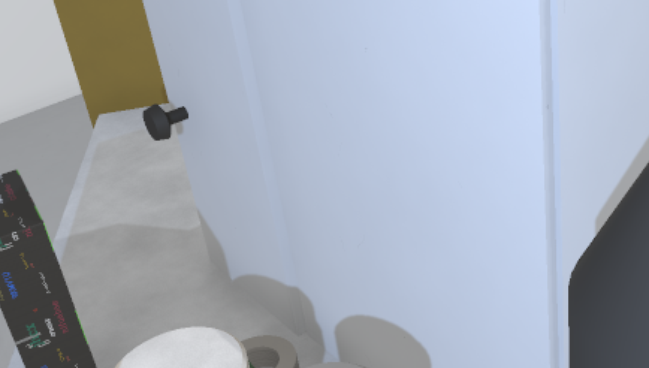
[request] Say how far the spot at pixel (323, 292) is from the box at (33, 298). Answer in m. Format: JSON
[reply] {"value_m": 0.181}
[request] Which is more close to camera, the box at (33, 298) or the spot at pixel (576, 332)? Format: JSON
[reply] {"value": "spot at pixel (576, 332)"}
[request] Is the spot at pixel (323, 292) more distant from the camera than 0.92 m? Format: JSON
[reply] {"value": false}
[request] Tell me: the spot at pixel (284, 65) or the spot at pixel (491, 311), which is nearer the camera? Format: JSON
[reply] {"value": "spot at pixel (491, 311)"}
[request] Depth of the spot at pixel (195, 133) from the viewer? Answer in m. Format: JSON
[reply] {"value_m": 0.634}
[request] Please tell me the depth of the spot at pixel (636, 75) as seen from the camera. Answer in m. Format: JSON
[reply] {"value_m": 0.348}
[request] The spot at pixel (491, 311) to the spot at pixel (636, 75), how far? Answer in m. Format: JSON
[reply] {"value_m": 0.141}
